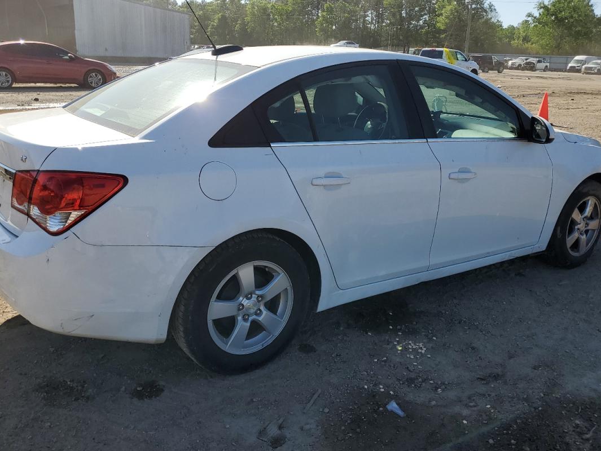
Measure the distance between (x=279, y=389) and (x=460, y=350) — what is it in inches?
45.0

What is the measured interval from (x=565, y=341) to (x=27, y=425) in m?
3.02

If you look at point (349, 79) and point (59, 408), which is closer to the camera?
point (59, 408)

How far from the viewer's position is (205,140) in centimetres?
263

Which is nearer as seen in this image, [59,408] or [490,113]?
[59,408]

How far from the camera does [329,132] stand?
3.07 meters

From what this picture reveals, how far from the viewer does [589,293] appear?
413 cm

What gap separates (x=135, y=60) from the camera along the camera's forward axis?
4132cm

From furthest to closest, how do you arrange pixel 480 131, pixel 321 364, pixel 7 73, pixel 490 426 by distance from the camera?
1. pixel 7 73
2. pixel 480 131
3. pixel 321 364
4. pixel 490 426

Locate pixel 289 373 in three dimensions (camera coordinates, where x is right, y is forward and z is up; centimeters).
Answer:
(-6, 304, -80)

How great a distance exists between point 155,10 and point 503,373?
4481 centimetres

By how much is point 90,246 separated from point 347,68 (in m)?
1.75

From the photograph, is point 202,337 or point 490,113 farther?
point 490,113

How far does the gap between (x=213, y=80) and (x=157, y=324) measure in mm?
1304

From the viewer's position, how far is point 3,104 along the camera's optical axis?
12731mm

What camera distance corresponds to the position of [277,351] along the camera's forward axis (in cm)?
306

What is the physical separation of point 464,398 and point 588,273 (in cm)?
226

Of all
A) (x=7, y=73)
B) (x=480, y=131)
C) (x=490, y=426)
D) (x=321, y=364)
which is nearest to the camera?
(x=490, y=426)

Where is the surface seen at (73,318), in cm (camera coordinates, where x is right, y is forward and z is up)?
(-101, 251, -41)

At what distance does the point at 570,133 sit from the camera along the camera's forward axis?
13.9ft

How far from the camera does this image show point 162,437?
2.52 meters

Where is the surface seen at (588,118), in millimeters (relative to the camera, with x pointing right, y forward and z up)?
(7468, 14306, 2764)

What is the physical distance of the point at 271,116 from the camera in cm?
286
